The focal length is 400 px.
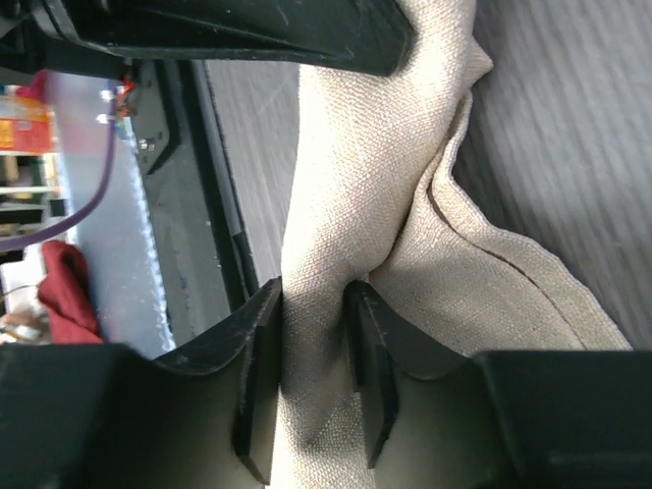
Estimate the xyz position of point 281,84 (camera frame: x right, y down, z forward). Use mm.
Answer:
(-21, -73, 181)

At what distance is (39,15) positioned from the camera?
9.0cm

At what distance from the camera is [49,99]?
0.656m

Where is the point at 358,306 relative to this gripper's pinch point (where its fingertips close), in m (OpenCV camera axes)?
(0.012, 0.000, -0.034)

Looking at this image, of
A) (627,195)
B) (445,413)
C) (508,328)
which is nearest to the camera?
(445,413)

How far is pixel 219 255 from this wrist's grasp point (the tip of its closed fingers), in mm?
124

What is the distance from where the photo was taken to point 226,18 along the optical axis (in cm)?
9.7

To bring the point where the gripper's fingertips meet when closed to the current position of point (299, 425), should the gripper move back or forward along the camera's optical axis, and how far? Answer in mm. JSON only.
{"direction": "back", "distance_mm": 21}

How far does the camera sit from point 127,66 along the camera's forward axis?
28.9 cm

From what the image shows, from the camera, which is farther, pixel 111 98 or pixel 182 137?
pixel 111 98

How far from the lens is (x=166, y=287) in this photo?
321 mm

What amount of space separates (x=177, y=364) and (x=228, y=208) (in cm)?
23.0

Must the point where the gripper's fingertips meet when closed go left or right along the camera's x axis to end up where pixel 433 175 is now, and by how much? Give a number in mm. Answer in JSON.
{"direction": "right", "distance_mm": 34}

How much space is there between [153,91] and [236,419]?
0.278m

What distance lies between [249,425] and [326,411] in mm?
65

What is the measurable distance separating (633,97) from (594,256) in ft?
0.118

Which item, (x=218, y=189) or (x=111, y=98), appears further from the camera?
(x=111, y=98)

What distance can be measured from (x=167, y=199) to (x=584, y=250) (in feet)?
0.901

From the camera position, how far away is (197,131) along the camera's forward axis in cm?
26.4

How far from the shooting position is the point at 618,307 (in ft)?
0.303

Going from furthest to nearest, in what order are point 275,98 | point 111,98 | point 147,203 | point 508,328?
point 111,98 > point 147,203 > point 275,98 > point 508,328

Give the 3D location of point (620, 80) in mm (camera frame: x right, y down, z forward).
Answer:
(65, -36, 87)

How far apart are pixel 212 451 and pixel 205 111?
0.804ft

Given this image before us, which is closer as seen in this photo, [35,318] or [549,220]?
[549,220]

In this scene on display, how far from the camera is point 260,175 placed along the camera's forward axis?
0.667 ft

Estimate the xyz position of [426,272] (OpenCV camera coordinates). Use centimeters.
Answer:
(3.1, 0.9, 12.5)

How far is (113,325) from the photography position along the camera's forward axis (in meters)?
0.492
